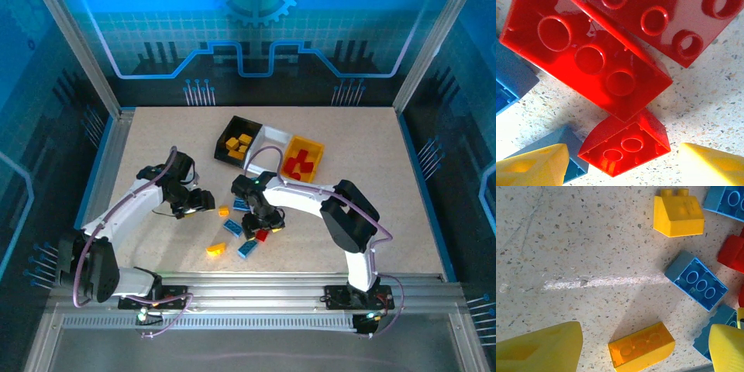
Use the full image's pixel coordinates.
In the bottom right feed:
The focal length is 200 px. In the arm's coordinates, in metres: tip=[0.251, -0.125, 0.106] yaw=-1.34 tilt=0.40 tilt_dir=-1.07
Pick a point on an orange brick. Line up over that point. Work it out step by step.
Orange brick: pixel (641, 348)
Spot straight below the gripper: (604, 262)
Gap right in the picture: about 0.027 m
Gap up in the picture: about -0.087 m
Picture right, in the arm's axes = (cos(yaw), sin(yaw)) = (cos(-1.34), sin(-1.34)) = (0.229, -0.973)
Picture up, in the arm's axes = (-sin(yaw), cos(yaw)) = (0.973, 0.229)
Move = gap right * picture right + gap up * picture up = 0.027 * (0.229, -0.973) + (-0.087) * (0.973, 0.229) = (-0.078, -0.046) m
Goal = tip + move = (0.251, -0.125) + (-0.078, -0.046) = (0.173, -0.171) m
Distance to move = sqrt((-0.078)^2 + (-0.046)^2) = 0.091 m
Lined up already (within 0.02 m)? 0.091 >= 0.02, so no
